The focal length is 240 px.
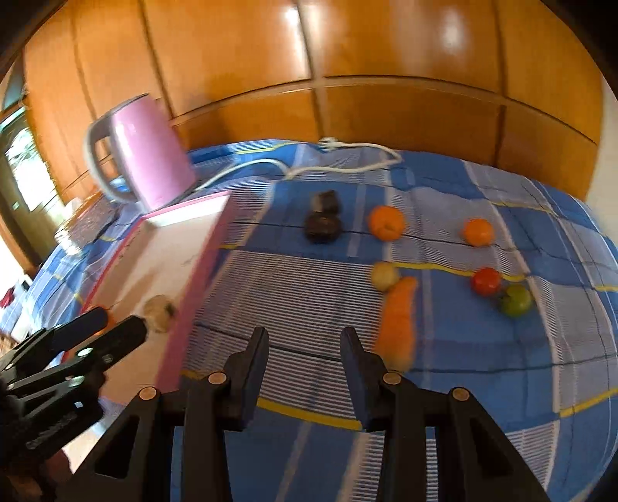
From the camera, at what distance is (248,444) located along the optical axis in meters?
0.128

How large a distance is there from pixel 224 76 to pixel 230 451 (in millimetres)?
616

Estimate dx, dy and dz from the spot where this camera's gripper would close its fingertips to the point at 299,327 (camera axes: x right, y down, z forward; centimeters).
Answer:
(-0.5, 1.2, 6.3)

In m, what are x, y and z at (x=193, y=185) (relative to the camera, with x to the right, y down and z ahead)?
(-0.222, -0.168, 0.419)

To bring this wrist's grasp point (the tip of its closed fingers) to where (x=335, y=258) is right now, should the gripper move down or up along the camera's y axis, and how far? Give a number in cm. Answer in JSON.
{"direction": "up", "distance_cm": 4.7}

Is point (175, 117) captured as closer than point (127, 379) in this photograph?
No

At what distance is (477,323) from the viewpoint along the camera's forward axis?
161 millimetres

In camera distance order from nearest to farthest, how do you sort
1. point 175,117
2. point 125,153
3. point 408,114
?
point 125,153 < point 408,114 < point 175,117

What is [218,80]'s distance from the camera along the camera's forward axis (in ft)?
1.246

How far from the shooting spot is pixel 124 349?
9.7 cm

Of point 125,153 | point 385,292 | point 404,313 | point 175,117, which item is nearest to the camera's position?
point 404,313

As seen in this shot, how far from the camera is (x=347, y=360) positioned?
0.098 metres

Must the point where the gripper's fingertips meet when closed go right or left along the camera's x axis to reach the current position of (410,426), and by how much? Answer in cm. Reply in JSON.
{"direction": "right", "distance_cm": 3.0}

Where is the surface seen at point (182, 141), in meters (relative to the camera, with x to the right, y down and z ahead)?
(-0.327, -0.346, 0.515)

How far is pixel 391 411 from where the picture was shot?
0.208ft

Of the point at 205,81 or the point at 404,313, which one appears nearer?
the point at 404,313

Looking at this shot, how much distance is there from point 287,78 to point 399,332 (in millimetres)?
486

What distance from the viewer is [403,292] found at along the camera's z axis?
0.183 metres

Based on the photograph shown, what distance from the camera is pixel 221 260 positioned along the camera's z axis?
0.266 meters

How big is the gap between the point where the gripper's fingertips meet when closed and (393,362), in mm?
62

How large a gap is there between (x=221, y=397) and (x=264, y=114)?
0.530 metres

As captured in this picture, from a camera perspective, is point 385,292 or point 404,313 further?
point 385,292

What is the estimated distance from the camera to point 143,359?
0.180 m

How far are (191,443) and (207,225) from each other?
12.24 inches

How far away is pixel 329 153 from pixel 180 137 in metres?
0.411

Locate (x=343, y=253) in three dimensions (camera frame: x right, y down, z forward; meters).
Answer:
(0.042, -0.016, 0.249)

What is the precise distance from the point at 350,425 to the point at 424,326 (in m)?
0.098
